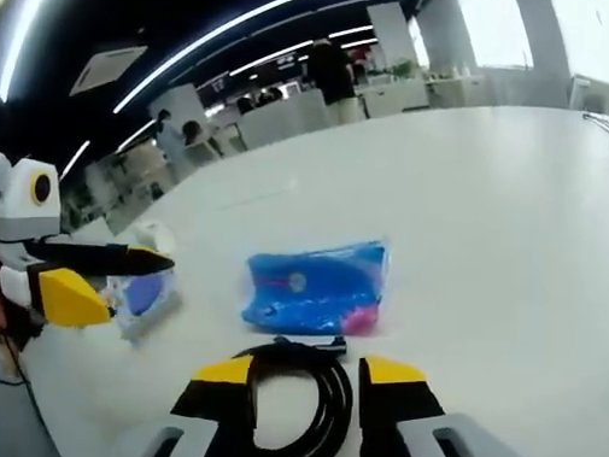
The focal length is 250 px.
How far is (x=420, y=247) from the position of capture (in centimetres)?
24.5

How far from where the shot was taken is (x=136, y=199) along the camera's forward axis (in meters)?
4.397

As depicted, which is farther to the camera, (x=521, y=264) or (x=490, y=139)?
(x=490, y=139)

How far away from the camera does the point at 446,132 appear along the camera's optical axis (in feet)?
1.783

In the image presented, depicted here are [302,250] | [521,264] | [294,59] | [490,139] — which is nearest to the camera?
[521,264]

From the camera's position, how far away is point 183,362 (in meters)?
0.209

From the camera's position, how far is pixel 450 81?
2.305 metres

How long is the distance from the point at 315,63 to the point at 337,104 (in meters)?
0.511

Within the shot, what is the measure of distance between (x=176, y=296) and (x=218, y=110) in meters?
3.723

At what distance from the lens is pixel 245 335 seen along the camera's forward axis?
22.1 cm

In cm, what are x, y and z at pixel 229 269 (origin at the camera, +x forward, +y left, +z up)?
(32.9, 10.0, -5.4)

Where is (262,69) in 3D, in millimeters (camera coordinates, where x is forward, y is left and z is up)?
(2970, 562, 2181)

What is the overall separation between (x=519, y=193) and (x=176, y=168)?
3990 millimetres

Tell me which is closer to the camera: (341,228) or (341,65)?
(341,228)

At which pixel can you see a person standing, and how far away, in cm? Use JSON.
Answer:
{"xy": [327, 71], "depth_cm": 225.3}

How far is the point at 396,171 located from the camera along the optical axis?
1.389 ft

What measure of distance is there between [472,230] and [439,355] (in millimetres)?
154

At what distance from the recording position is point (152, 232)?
418 millimetres
